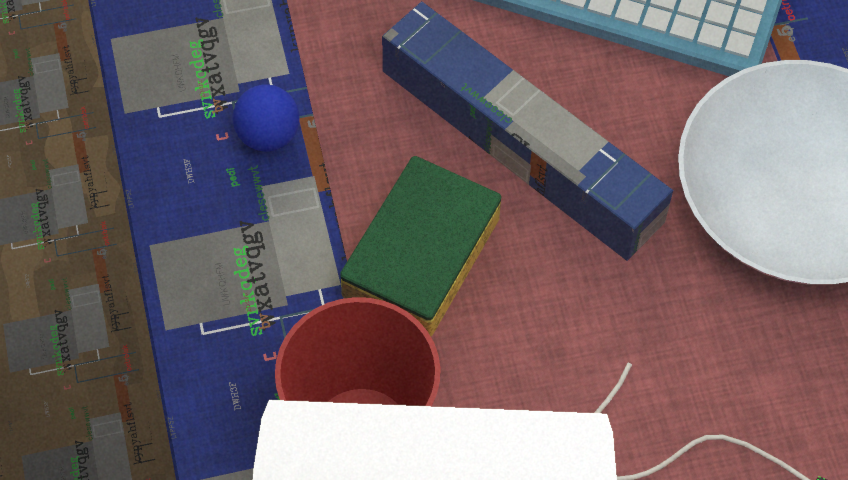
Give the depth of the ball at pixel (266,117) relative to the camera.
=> 113.0 cm
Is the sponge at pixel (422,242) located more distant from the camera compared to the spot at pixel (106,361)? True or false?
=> False
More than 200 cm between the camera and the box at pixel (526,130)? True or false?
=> False
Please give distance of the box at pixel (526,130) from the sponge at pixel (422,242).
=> 9.9 cm
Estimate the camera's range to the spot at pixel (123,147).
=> 116.5 cm
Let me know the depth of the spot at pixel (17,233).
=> 211.1 cm
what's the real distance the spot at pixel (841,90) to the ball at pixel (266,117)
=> 36.7 cm
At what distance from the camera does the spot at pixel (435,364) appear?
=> 98.9 cm
